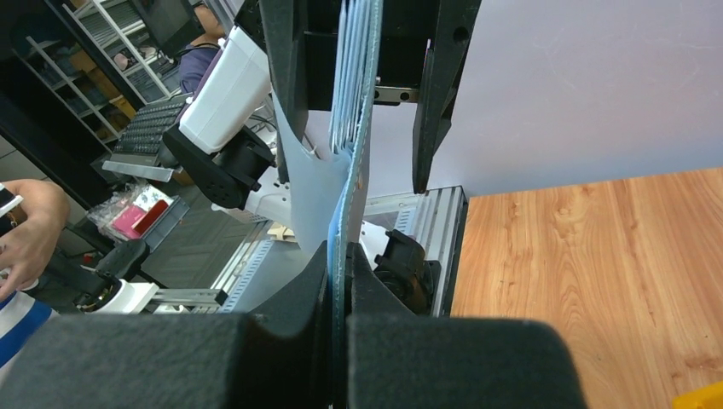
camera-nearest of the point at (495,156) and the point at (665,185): point at (665,185)
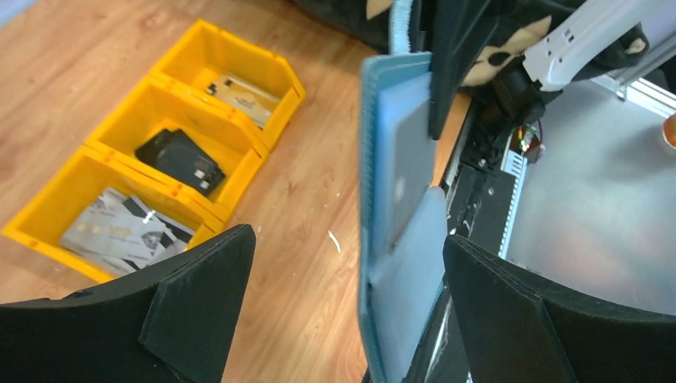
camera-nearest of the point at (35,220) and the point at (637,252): point at (35,220)
